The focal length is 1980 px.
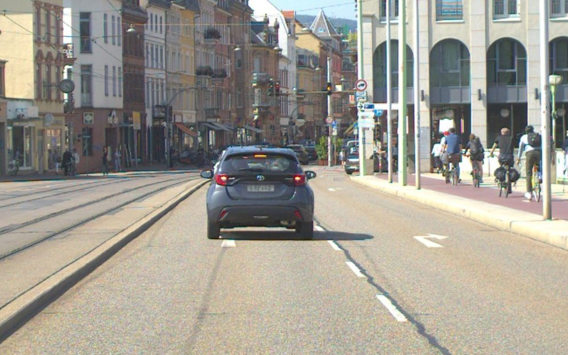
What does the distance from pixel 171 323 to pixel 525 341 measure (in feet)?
10.3

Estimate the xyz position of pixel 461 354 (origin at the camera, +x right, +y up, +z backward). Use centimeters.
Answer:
(128, -126, -1421)

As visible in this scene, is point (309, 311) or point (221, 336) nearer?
point (221, 336)

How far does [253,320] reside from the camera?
16.9m

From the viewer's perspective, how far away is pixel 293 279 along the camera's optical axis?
22.2 metres

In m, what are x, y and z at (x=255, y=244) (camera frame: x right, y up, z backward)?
(-0.43, -1.00, -29.68)

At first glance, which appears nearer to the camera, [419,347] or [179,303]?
[419,347]

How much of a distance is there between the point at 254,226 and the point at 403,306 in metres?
13.6

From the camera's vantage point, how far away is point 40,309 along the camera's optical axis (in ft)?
55.9

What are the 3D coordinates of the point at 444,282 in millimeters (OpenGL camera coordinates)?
(1769, -1148, -21834)

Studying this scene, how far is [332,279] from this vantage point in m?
22.1

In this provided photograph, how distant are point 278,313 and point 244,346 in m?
2.91

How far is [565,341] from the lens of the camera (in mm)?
15218

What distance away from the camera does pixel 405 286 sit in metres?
20.8

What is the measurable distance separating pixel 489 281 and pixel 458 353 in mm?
7710

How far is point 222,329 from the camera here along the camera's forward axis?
16067mm

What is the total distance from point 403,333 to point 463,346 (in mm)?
1041

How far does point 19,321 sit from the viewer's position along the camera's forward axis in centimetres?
1569

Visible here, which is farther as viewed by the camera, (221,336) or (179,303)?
(179,303)

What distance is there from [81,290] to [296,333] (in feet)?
16.3

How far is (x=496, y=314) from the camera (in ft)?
58.0
